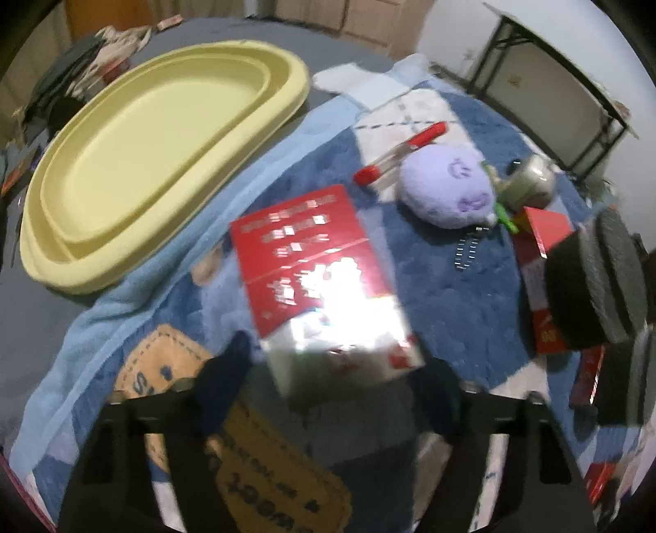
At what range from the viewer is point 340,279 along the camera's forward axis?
93 mm

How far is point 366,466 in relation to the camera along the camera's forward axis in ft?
0.278

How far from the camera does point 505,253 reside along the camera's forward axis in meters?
0.121

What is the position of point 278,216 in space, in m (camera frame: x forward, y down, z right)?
(0.102, -0.022, -0.020)

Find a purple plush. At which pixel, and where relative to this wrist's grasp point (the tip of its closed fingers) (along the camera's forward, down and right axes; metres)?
[446, 189], offset (-0.026, -0.072, 0.056)

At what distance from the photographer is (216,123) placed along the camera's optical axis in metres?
0.153

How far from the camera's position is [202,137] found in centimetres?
14.7

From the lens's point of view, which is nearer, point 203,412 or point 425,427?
point 203,412

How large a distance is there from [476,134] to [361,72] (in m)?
0.123

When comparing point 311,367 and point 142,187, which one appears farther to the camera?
point 142,187

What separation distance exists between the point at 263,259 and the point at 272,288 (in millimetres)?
12

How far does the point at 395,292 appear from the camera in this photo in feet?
0.374

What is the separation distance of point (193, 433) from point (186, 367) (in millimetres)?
48

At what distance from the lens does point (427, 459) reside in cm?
8.5

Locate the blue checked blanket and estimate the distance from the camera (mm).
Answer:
[446, 295], 113 mm

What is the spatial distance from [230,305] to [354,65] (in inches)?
9.94

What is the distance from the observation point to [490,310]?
0.110 metres

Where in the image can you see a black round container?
[591, 282]

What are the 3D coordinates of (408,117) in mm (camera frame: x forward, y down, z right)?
(161, -116, 62)

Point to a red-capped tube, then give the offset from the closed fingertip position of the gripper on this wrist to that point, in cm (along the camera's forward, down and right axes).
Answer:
(399, 153), offset (0.2, -10.2, 4.3)

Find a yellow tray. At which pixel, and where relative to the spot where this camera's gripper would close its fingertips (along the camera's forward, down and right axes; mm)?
[156, 151], offset (14, -124, -129)

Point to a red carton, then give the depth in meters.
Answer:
[320,282], 0.092 meters

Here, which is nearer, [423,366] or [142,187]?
[423,366]
